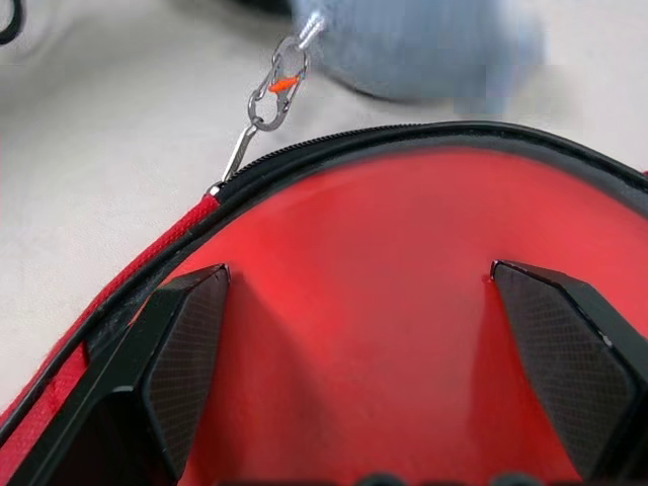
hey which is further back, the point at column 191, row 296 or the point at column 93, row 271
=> the point at column 93, row 271
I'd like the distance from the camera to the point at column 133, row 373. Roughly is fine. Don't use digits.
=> six centimetres
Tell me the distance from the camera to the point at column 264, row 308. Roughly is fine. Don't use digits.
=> ten centimetres
